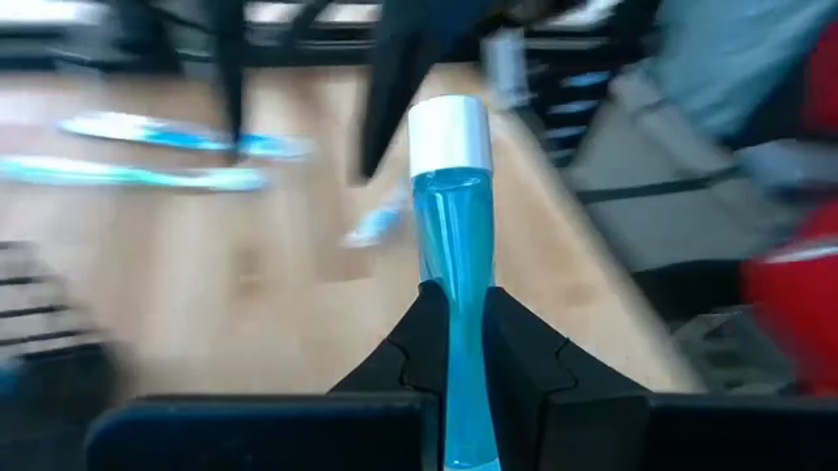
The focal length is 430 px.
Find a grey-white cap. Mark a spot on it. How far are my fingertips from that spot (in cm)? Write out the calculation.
Where the fingertips would meet: at (461, 313), depth ≈ 11.0 cm
Grey-white cap: at (449, 135), depth ≈ 10.9 cm
Ahead = object depth - fingertip depth = 10.9 - 11.0 = -0.1 cm
Right of the fingertips ≈ -0.3 cm
Down from the fingertips ≈ -4.6 cm
Total distance = √(ahead² + right² + down²) = √((-0.1)² + (-0.3)² + (-4.6)²) = 4.6 cm
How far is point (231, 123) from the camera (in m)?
0.12
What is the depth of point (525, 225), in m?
0.34
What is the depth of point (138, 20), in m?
0.41
